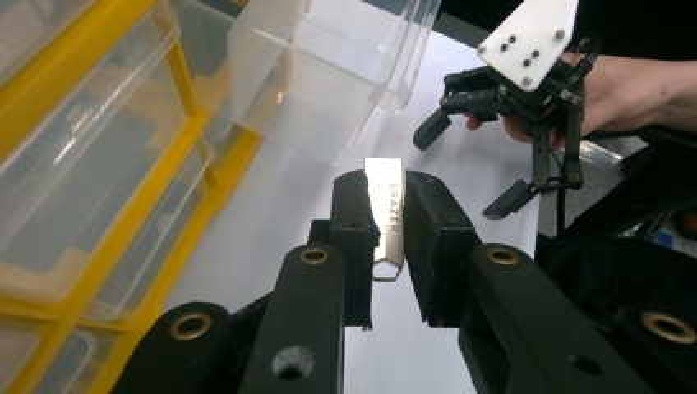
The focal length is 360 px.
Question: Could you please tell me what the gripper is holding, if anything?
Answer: The gripper is holding a small, silver-coloured metal piece with lettering on it.

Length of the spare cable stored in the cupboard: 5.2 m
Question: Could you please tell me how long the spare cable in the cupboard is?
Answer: 5.2 m

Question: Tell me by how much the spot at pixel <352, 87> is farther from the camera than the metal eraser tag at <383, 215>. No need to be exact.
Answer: I'd say 52 millimeters.

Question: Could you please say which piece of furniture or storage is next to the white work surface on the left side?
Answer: A yellow-framed unit with clear drawers

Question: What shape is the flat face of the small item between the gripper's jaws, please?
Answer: A narrow rectangle

